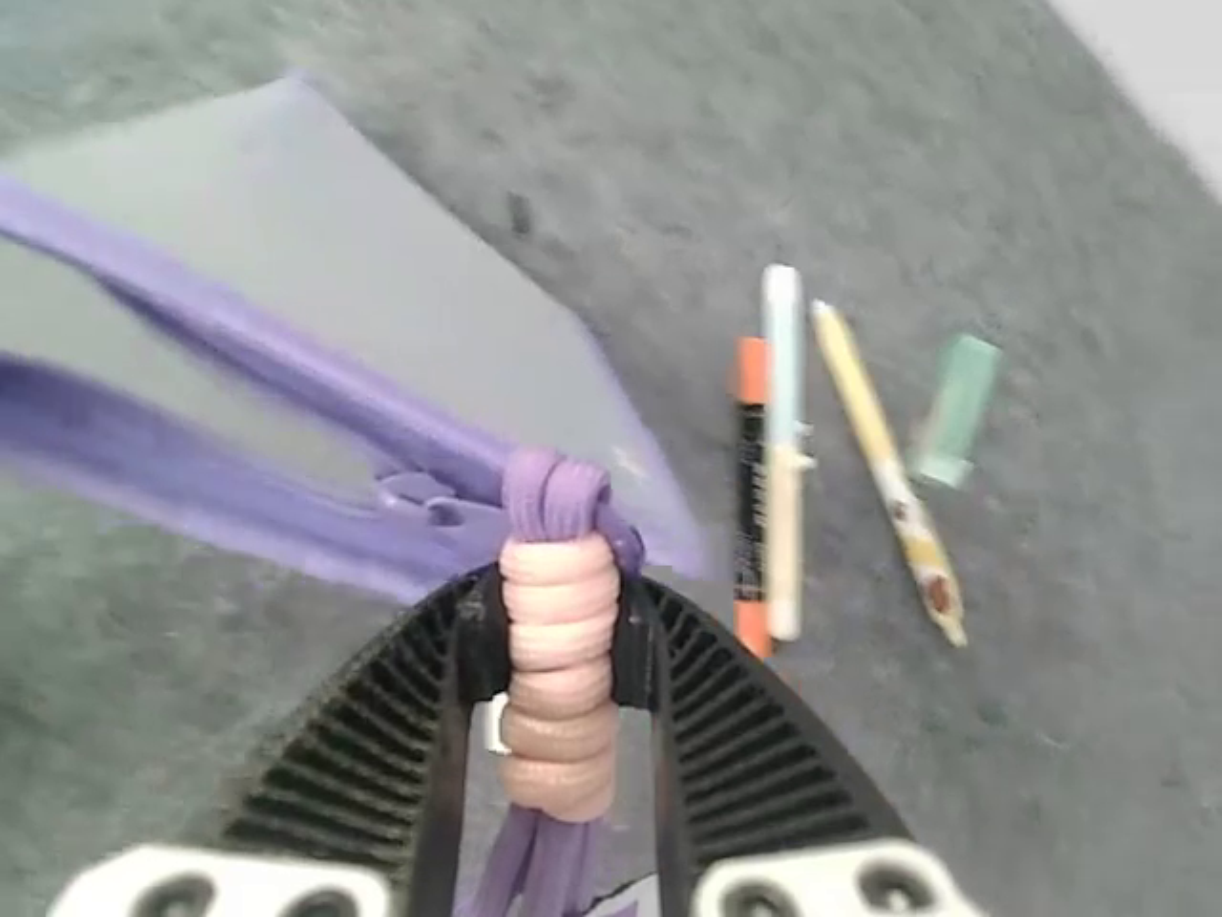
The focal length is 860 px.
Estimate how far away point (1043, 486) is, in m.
0.352
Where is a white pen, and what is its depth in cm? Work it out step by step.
Location: (783, 281)
Edges: (784, 266), (790, 638)
Apparent size = sqrt((790 - 784)^2 + (638 - 266)^2) = 372 px
True size ≈ 14.2 cm
Depth = focal length * true size / apparent size = 860 * 14.2 / 372 = 32.8 cm
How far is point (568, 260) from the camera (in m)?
0.320
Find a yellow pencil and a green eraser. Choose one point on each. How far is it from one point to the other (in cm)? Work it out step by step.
Yellow pencil: pixel (927, 558), depth ≈ 32.8 cm
Green eraser: pixel (940, 457), depth ≈ 33.1 cm
Gap in the image plane ≈ 3.9 cm
Depth gap = 33.1 - 32.8 = 0.3 cm
Distance = sqrt(gap in the image plane^2 + depth gap^2) = sqrt(3.9^2 + 0.3^2) = 3.9 cm
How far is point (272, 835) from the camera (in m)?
0.080
